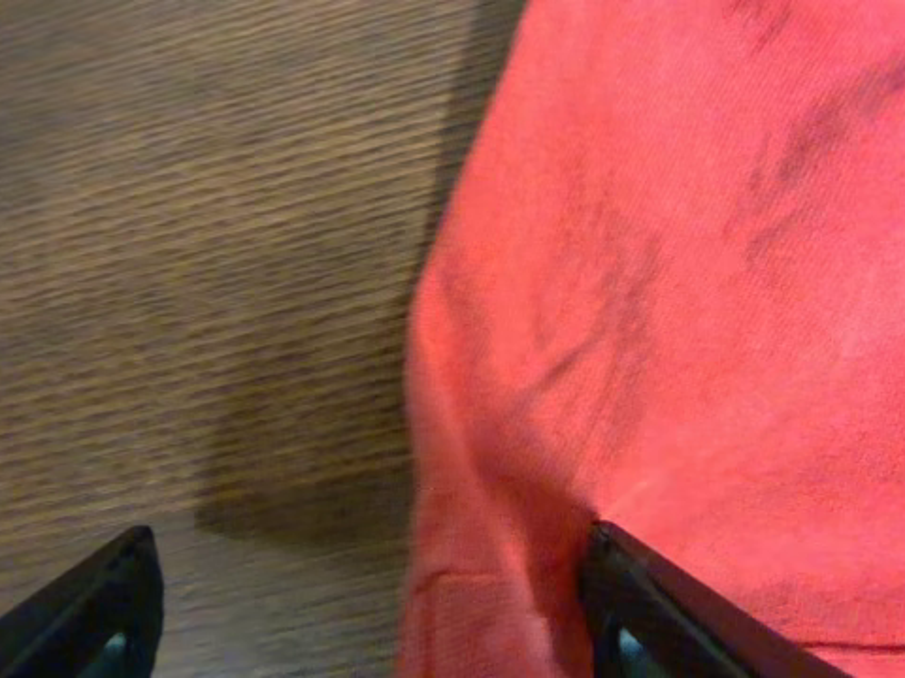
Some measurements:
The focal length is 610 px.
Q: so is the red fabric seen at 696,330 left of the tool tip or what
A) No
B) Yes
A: A) No
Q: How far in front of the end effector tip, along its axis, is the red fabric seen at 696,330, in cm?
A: 2.1 cm
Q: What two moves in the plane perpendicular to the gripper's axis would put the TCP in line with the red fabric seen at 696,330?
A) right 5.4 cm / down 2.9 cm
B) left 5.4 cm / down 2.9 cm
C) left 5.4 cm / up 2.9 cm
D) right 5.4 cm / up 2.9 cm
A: D) right 5.4 cm / up 2.9 cm
